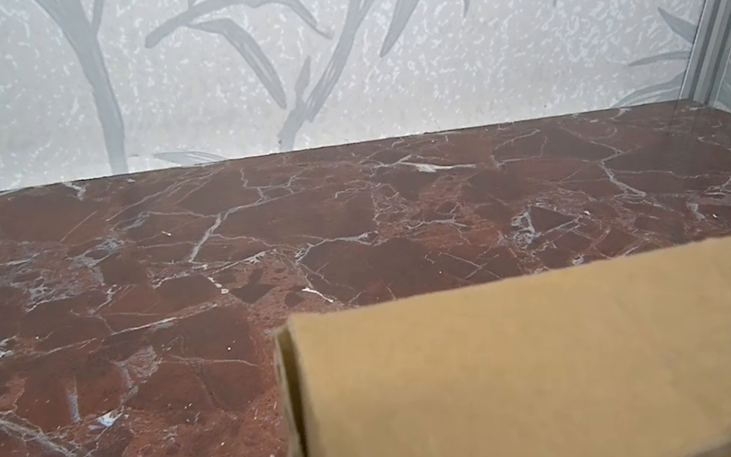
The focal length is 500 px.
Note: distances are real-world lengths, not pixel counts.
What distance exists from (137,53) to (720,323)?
0.594 m

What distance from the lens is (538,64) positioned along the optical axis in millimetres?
711

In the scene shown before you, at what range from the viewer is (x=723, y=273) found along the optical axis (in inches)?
4.07

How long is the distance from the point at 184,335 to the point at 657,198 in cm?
43.2

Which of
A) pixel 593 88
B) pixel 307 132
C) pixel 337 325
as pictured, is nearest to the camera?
pixel 337 325

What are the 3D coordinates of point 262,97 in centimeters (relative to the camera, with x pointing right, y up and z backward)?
(-12.9, 15.0, -61.4)

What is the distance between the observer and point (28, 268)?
0.396 metres

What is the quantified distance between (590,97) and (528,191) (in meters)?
0.326

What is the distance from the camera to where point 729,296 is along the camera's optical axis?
0.324ft

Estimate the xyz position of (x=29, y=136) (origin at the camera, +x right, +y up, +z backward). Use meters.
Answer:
(-0.386, 0.098, -0.548)

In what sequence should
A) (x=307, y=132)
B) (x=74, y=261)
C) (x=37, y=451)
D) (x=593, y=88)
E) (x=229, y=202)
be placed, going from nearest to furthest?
(x=37, y=451)
(x=74, y=261)
(x=229, y=202)
(x=307, y=132)
(x=593, y=88)

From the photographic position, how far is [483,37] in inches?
26.44

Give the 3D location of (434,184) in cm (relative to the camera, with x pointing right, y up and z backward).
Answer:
(6.7, 4.1, -52.4)

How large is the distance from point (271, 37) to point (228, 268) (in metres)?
0.309

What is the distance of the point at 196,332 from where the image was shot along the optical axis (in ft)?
1.078

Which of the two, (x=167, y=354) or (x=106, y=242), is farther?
(x=106, y=242)

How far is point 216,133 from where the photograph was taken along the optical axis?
0.613 m

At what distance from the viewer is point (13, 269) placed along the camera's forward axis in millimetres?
393

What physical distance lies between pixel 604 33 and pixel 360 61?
1.132ft

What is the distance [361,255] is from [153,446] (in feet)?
0.682

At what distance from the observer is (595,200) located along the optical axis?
1.609 feet

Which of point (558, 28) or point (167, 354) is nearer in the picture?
point (167, 354)

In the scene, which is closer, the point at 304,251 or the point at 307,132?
the point at 304,251
